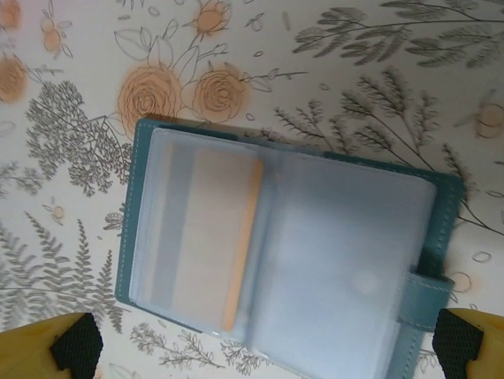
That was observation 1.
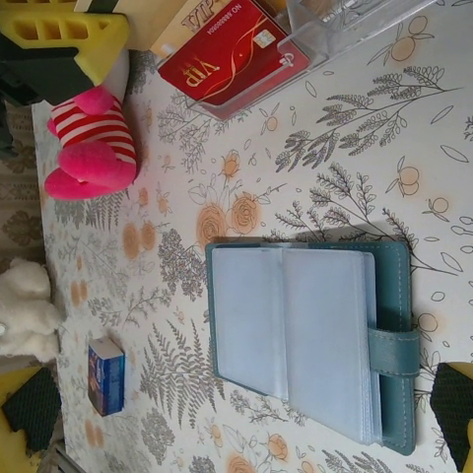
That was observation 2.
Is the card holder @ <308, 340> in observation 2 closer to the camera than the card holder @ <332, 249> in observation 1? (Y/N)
N
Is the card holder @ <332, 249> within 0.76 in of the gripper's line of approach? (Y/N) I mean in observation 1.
N
